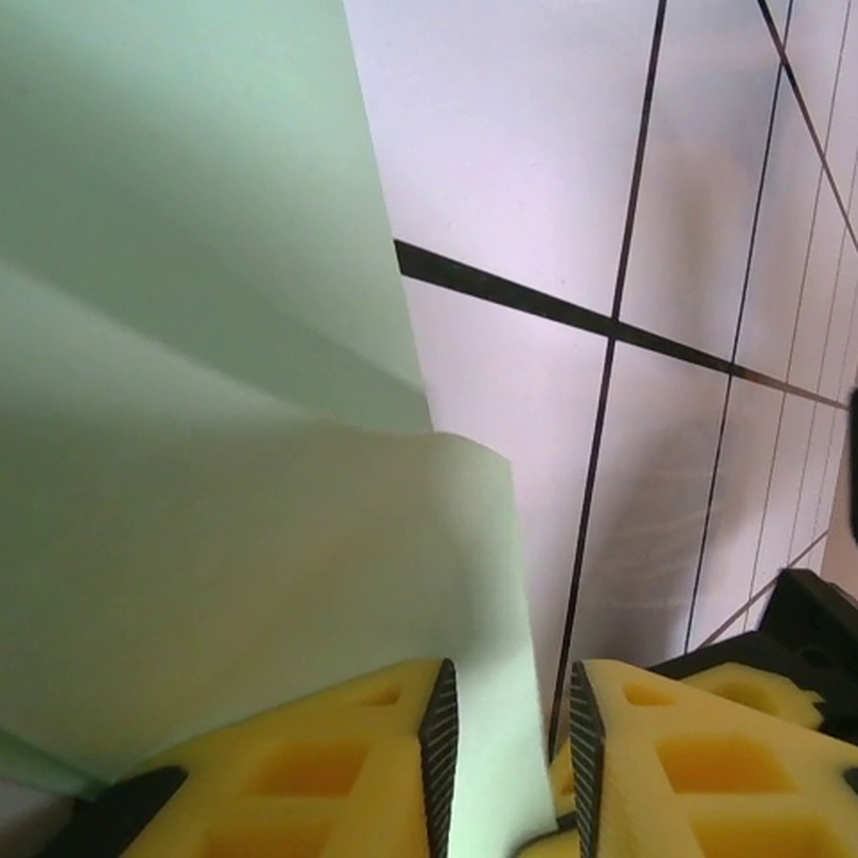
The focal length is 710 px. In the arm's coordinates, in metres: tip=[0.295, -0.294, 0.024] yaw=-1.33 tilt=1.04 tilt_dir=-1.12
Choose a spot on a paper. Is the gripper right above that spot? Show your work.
Paper: at (167, 447)
Going straight down, the gripper lands at: (415, 654)
Error right in the picture: about -0.034 m
Error up in the picture: about 0.039 m
Picture right, in the arm's axes = (cos(yaw), sin(yaw)) = (cos(-1.33), sin(-1.33)) = (0.238, -0.971)
Picture up, in the arm's axes = (-sin(yaw), cos(yaw)) = (0.971, 0.238)
Move = error right * picture right + error up * picture up = -0.034 * (0.238, -0.971) + 0.039 * (0.971, 0.238) = (0.030, 0.042) m
New position = tip + move = (0.295, -0.294) + (0.030, 0.042) = (0.325, -0.252) m
Length of the move = sqrt(0.030^2 + 0.042^2) = 0.052 m
Lined up (within 0.02 m)? 0.052 >= 0.02, so no
